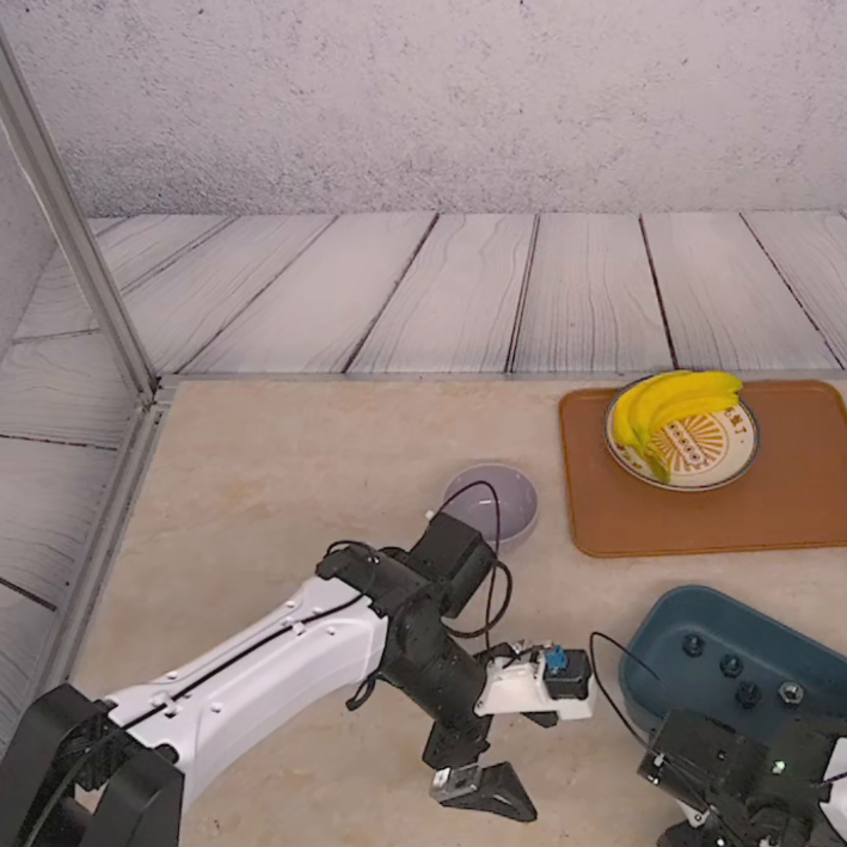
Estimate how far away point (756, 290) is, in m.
1.168
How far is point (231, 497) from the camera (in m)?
1.111
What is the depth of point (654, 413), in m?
1.118
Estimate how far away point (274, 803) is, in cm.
87.3
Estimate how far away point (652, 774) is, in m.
0.681
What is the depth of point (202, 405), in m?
1.225
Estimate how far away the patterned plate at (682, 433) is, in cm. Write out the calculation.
Physical size ≈ 20.5 cm
Opposite edges: (602, 433), (762, 433)
Apparent size = 762 - 602 = 160 px
Focal length ≈ 900 px
Distance from the camera = focal length * physical size / apparent size = 900 * 20.5 / 160 = 115.3 cm
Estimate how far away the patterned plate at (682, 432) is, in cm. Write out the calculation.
Physical size ≈ 15.9 cm
Opposite edges: (682, 370), (682, 495)
Apparent size = 495 - 370 = 125 px
Distance from the camera = focal length * physical size / apparent size = 900 * 15.9 / 125 = 114.5 cm
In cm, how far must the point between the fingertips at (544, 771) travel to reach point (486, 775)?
9.5
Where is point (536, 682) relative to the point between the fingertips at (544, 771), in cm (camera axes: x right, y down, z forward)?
-0.7, -9.7, -8.4
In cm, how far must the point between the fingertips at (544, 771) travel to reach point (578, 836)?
13.0
